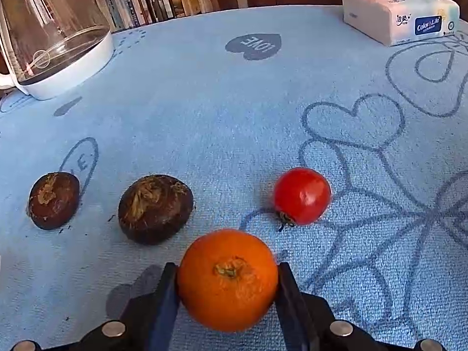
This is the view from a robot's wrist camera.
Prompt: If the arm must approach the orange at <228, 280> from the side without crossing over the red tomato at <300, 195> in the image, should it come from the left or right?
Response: left

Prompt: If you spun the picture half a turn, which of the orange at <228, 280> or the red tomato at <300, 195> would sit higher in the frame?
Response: the orange

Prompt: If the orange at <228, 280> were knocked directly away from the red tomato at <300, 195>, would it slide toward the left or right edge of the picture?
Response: left

